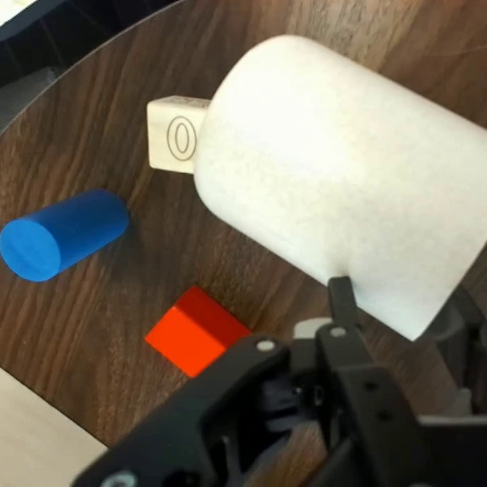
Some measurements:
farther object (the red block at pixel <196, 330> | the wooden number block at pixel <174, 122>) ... The red block.
